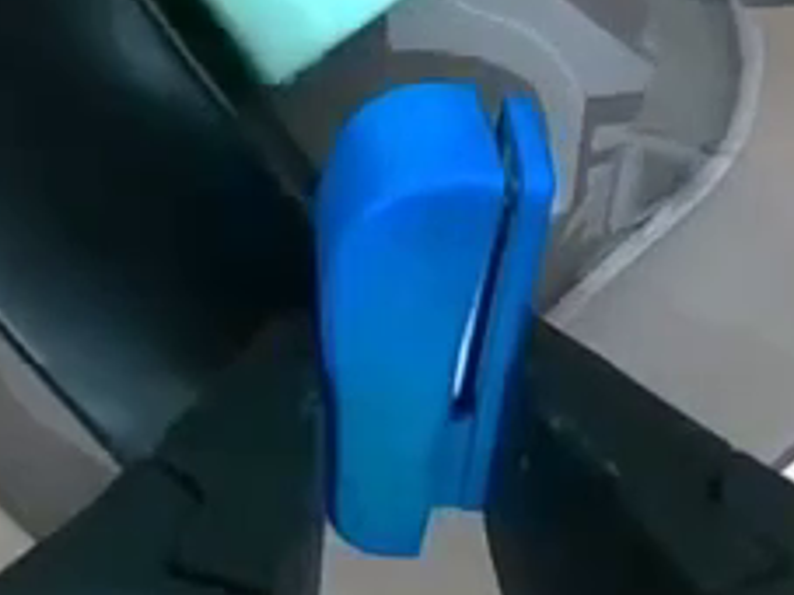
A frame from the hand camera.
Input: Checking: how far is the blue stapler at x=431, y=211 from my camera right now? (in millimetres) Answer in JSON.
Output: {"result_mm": 84}
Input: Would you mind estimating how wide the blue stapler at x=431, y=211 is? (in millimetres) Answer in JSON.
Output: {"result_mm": 17}
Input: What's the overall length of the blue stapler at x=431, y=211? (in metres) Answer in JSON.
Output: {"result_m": 0.036}
